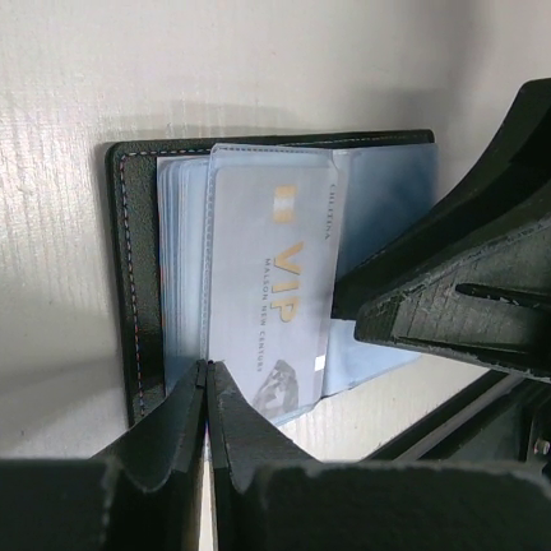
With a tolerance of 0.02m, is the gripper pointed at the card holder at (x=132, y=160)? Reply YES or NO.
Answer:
NO.
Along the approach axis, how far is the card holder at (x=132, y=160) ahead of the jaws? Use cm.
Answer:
The along-axis distance from the fingertips to the card holder at (x=132, y=160) works out to 3.1cm.
